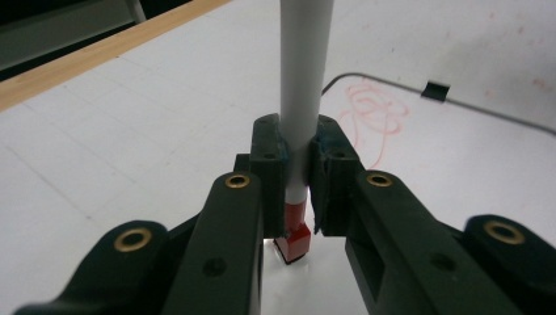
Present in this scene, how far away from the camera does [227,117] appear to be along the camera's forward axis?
0.689 feet

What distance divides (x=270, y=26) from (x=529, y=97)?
24.5 centimetres

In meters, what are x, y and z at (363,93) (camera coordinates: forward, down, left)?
(0.218, -0.049, -0.066)

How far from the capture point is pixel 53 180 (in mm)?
175

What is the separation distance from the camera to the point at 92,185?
0.559 feet

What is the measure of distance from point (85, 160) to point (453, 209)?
0.726ft

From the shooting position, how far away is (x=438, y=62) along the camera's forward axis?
9.93 inches

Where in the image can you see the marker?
(300, 97)

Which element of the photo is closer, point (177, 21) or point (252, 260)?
point (252, 260)

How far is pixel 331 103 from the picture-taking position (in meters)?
0.211

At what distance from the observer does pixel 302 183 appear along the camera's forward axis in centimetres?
9.7

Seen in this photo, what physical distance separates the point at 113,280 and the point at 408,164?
16.1 centimetres

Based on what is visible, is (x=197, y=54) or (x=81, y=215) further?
(x=197, y=54)

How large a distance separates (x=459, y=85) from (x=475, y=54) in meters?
0.061

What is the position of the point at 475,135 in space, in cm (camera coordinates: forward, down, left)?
(18.3, -1.4, -12.8)

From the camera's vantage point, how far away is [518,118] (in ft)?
0.646

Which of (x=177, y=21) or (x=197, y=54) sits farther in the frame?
(x=177, y=21)

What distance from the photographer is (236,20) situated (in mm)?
333
